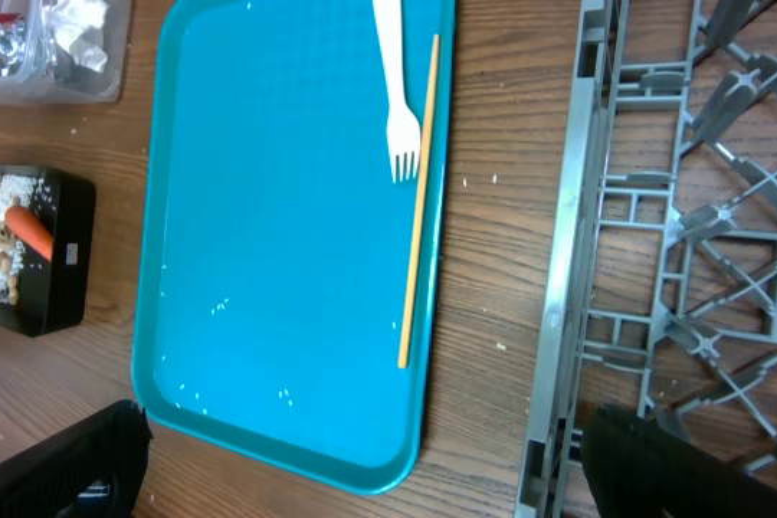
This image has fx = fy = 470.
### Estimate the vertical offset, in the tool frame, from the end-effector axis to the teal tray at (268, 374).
down: 0.183 m

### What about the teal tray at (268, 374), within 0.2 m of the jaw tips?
no

